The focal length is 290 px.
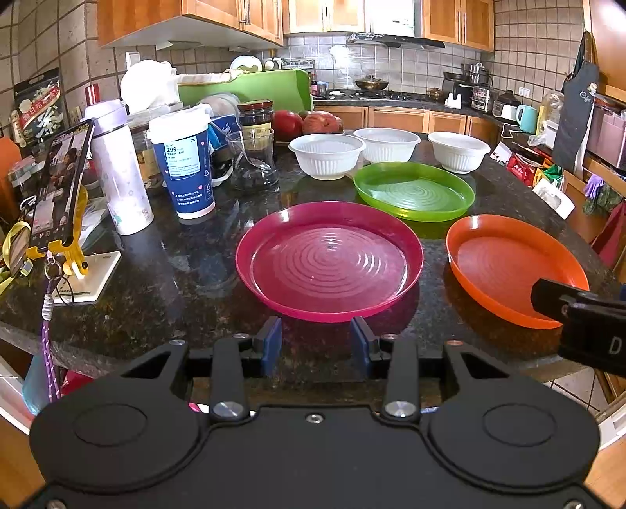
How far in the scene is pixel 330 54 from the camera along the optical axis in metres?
2.56

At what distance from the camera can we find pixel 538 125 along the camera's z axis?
1559 millimetres

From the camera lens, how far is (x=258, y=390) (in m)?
0.19

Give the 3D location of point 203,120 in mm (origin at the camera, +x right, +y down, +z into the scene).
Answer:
(-145, -175, 332)

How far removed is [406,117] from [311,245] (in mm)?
2598

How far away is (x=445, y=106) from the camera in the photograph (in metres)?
2.35

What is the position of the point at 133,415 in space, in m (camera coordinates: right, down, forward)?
(-0.042, 0.037, 0.050)

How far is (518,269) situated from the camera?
277 mm

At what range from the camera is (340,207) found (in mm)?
362

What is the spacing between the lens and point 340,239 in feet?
1.09

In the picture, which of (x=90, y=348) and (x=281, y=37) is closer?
(x=90, y=348)

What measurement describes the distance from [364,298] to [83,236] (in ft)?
1.38

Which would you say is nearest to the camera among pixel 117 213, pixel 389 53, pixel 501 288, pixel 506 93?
pixel 501 288

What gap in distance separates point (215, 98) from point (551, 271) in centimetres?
75.0

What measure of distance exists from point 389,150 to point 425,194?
4.45 inches

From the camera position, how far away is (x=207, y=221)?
15.21 inches

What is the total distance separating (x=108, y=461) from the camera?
0.04 meters

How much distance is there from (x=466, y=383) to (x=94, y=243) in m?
0.48

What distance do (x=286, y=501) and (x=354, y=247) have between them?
291mm

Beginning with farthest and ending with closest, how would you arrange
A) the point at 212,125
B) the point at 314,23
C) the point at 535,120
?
the point at 314,23
the point at 535,120
the point at 212,125

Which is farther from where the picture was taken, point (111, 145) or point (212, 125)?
point (212, 125)

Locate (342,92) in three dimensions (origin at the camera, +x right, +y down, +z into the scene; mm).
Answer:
(280, -1652, 2648)

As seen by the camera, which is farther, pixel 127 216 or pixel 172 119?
pixel 127 216
